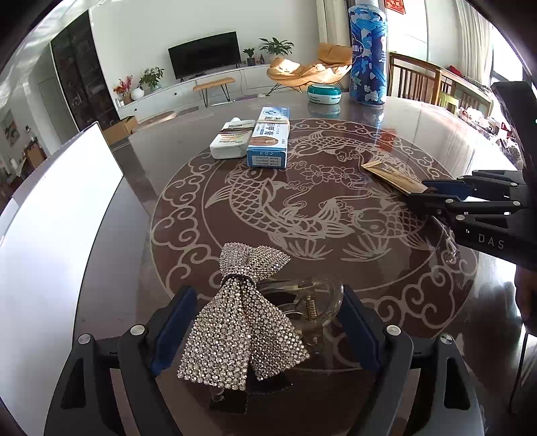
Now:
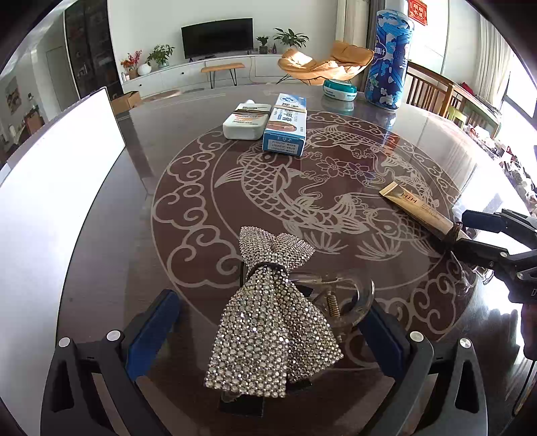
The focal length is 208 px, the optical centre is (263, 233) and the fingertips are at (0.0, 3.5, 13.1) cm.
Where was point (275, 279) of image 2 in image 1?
[242, 289]
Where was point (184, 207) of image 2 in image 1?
[179, 229]
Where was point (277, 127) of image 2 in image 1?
[259, 143]
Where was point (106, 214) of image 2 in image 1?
[111, 240]
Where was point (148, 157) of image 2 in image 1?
[151, 181]
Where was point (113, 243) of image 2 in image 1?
[119, 266]
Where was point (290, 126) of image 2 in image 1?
[272, 139]
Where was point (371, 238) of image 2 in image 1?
[356, 239]
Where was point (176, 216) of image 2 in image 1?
[172, 238]
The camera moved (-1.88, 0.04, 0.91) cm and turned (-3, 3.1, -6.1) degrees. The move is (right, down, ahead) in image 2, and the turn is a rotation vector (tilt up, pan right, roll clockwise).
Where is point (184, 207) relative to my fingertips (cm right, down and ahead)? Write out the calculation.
In image 1: (179, 229)
Lens distortion: too large to triangulate
Depth by eye ≈ 16.4 cm
Right of the camera ≈ -6.6 cm
Down from the camera ≈ -2.1 cm
From the fingertips = (right, down, depth) - fingertips = (-6.6, -2.1, 16.4) - (0.0, 3.5, 13.1) = (-6.6, -5.6, 3.3) cm
Is that point where the fingertips would close? no
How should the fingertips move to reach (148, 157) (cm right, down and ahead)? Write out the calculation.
In image 1: (151, 181)
Lens distortion: too large to triangulate
Depth by eye ≈ 21.7 cm
Right of the camera ≈ -14.3 cm
Down from the camera ≈ -9.4 cm
From the fingertips = (right, down, depth) - fingertips = (-14.3, -9.4, 21.7) - (0.0, 3.5, 13.1) = (-14.3, -12.9, 8.6) cm
Is that point where the fingertips would close? no
